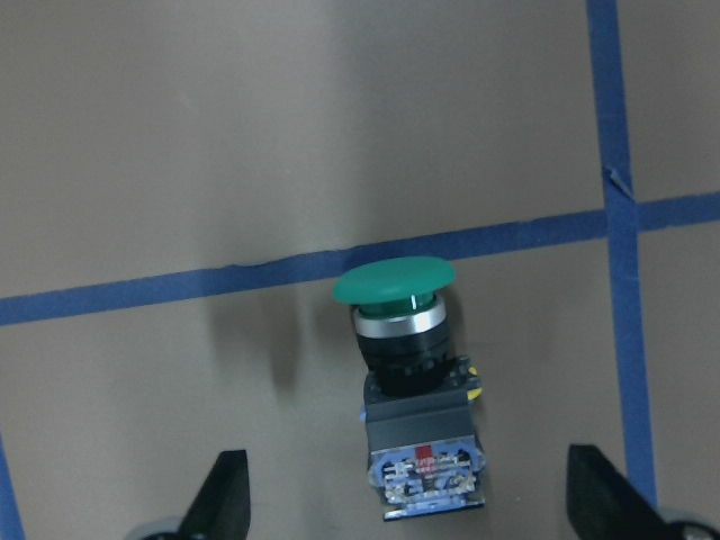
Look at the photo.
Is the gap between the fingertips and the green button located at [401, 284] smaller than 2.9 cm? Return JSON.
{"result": false}

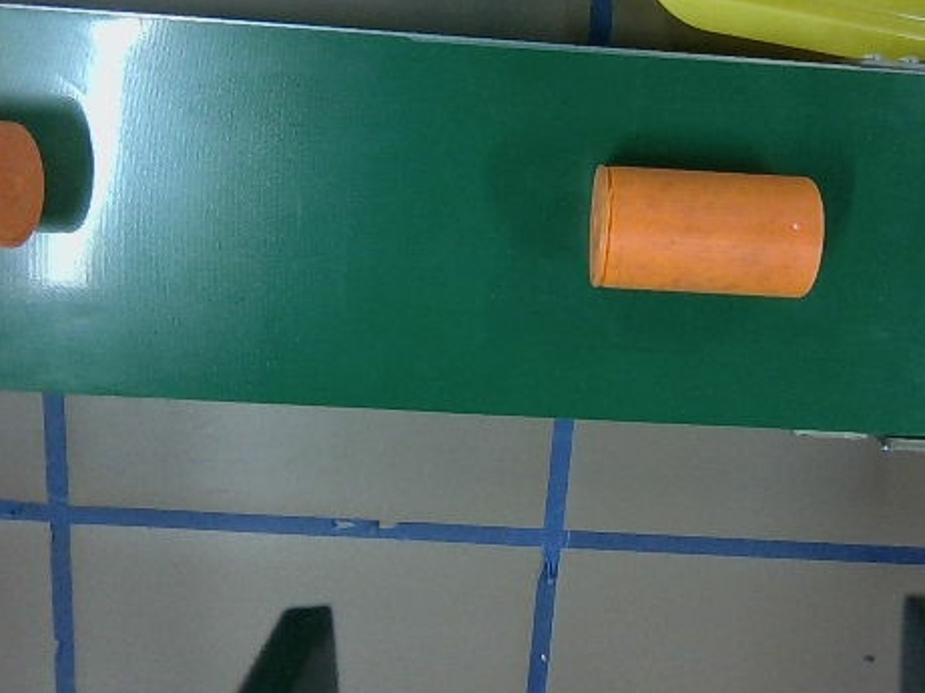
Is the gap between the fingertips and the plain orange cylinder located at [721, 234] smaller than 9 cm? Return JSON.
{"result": false}

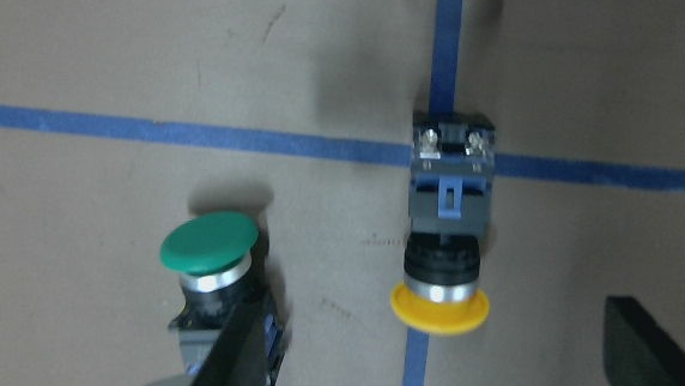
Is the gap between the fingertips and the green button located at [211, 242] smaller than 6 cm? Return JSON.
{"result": false}

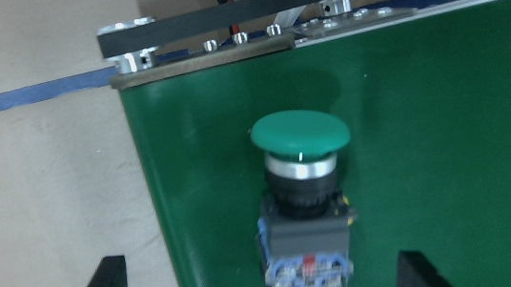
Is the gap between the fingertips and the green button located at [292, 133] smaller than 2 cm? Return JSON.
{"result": false}

